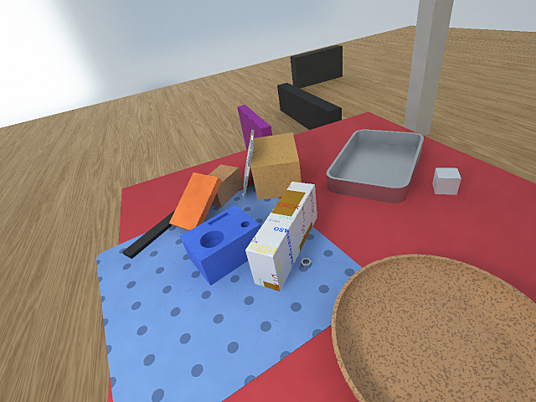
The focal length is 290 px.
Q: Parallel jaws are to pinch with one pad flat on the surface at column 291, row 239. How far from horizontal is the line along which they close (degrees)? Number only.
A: 0
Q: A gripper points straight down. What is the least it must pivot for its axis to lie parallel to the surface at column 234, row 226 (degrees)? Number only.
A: 90
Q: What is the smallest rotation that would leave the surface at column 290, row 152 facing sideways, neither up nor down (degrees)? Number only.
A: 90
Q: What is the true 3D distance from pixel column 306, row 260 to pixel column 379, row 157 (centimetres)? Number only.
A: 30
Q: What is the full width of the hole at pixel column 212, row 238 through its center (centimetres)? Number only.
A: 3
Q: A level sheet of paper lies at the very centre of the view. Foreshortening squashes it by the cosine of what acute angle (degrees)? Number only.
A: 54
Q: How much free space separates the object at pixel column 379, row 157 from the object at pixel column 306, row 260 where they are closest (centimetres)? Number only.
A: 16
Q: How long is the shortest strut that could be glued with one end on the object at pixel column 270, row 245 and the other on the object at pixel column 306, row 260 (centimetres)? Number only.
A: 1
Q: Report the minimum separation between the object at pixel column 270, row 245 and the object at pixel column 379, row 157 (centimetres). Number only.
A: 7
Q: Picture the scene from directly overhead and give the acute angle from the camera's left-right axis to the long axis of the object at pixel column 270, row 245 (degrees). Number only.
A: 64
